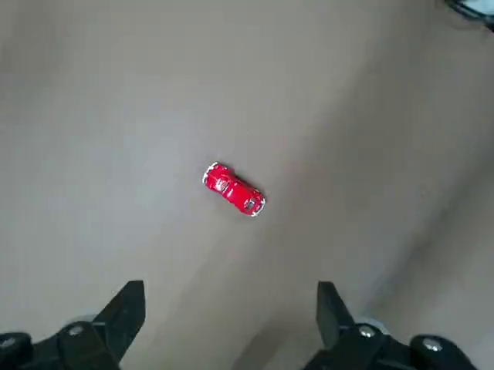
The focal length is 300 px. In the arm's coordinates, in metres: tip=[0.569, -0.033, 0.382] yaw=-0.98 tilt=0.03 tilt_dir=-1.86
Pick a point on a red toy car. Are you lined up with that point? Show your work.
Red toy car: pixel (220, 179)
Going straight down, the gripper lands at: (243, 187)
Gap right in the image ≈ -0.039 m
Gap up in the image ≈ 0.015 m
Image right, in the arm's axes = (cos(yaw), sin(yaw)) = (cos(-0.98), sin(-0.98)) = (0.557, -0.830)
Image up, in the arm's axes = (-sin(yaw), cos(yaw)) = (0.830, 0.557)
Move = gap right · image right + gap up · image up = -0.039 · (0.557, -0.830) + 0.015 · (0.830, 0.557) = (-0.009, 0.041) m
New position = tip + move = (0.569, -0.033) + (-0.009, 0.041) = (0.560, 0.008) m
Length of the move = √((-0.009)² + 0.041²) = 0.042 m
Lined up (within 0.02 m)? 0.042 ≥ 0.02, so no
